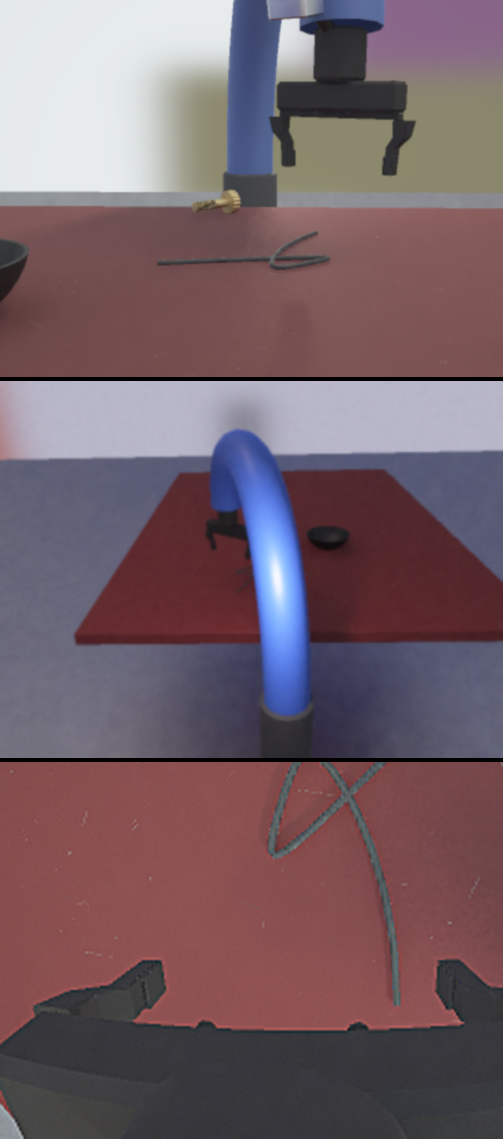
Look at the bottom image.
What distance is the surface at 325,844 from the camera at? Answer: 20 centimeters.
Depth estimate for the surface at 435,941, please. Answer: 20 centimeters.
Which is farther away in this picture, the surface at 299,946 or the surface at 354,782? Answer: The surface at 299,946.
